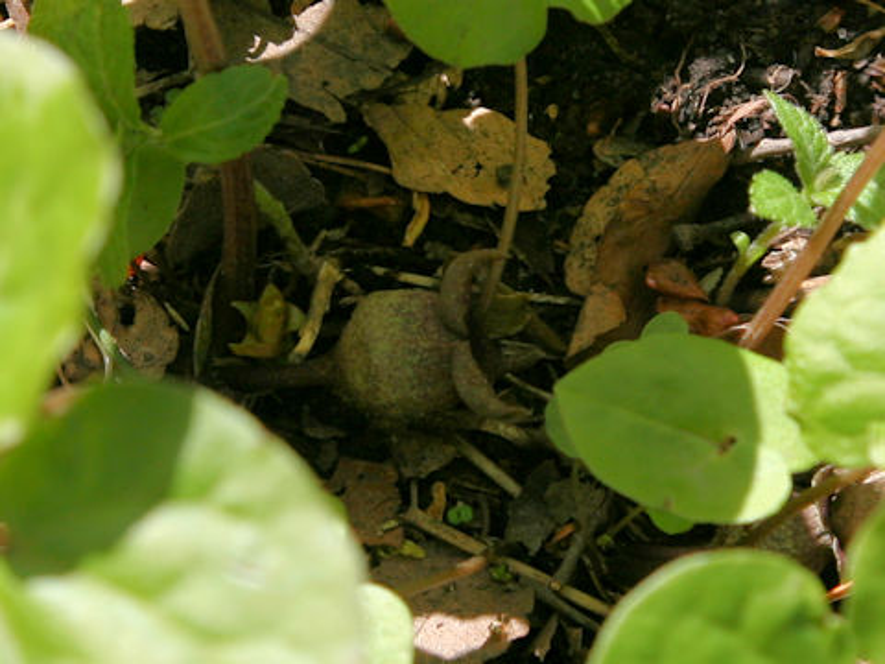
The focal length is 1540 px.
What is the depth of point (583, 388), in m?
0.156
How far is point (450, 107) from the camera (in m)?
0.223
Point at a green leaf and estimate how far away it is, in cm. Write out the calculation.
Position in the image: (684, 426)
Edge pixels: (555, 390), (810, 463)
Size in the image = √((810 − 555)² + (463 − 390)²) = 265 px
Real size ≈ 2.7 cm
Depth = focal length × real size ÷ size in the image = 1540 × 2.7 ÷ 265 = 15.7 cm
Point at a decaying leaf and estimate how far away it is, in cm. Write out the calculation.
Position in the image: (638, 222)
Edge pixels: (572, 345), (699, 141)
Size in the image = √((699 − 572)² + (345 − 141)²) = 240 px
Real size ≈ 3.4 cm
Depth = focal length × real size ÷ size in the image = 1540 × 3.4 ÷ 240 = 21.8 cm
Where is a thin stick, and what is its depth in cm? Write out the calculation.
Position in the image: (515, 181)
Edge pixels: (483, 310), (524, 58)
Size in the image = √((524 − 483)² + (310 − 58)²) = 255 px
Real size ≈ 3.3 cm
Depth = focal length × real size ÷ size in the image = 1540 × 3.3 ÷ 255 = 19.9 cm
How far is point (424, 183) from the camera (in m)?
0.219
